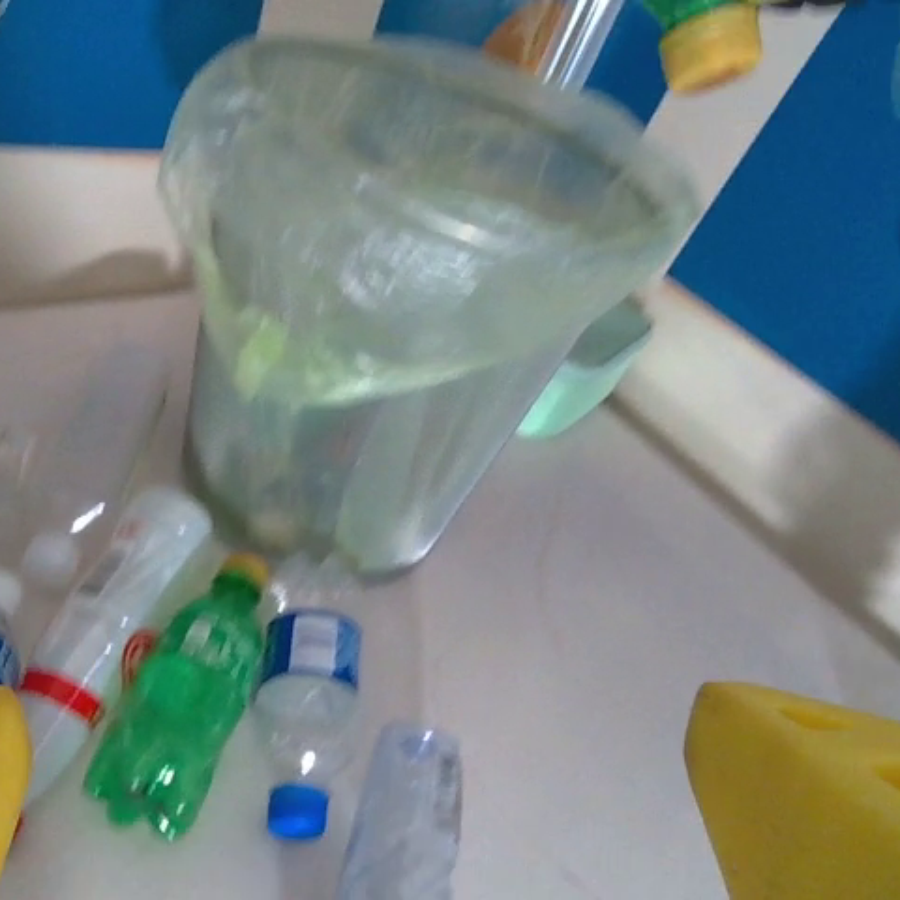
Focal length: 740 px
**Question:** In image pixel coordinates, with x growing rightward, does the white bottle located at (83, 473) have a larger x value than the blue cap located at (295, 805)?
A: yes
B: no
**Answer:** B

**Question:** Choose true or false: in the wrist camera view, the gripper is to the right of the white bottle located at (83, 473).
A: true
B: false
**Answer:** A

